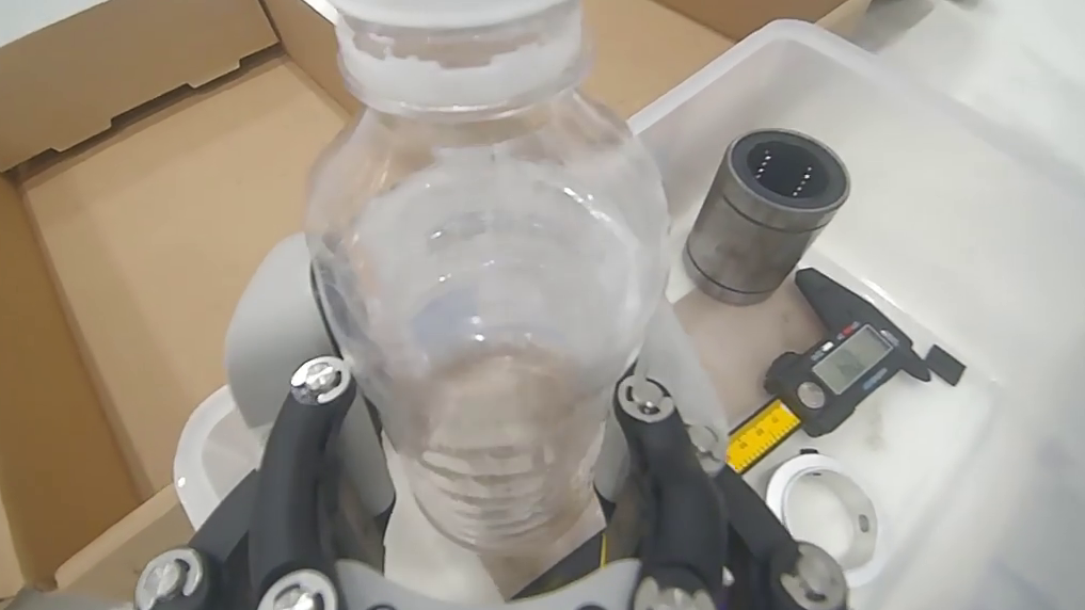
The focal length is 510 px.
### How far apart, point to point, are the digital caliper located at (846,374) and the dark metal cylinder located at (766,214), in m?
~0.081 metres.

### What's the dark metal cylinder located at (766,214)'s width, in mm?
~49 millimetres.

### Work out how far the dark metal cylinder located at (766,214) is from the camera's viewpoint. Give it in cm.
~20.5 centimetres.

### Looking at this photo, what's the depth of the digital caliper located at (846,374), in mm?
~217 millimetres.

